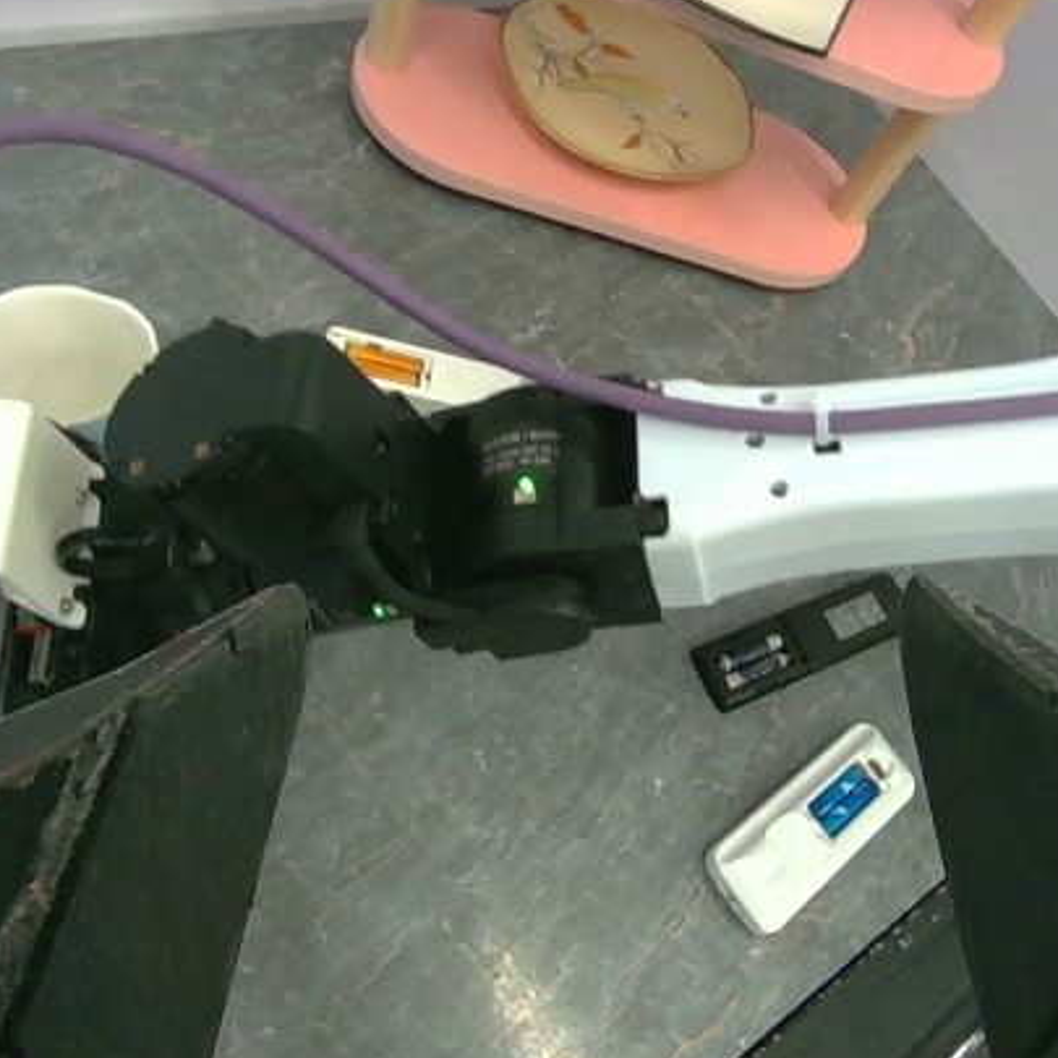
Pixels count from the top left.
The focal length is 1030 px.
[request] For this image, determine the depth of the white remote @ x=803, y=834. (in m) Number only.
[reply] 0.521
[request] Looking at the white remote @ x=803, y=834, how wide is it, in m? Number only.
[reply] 0.049
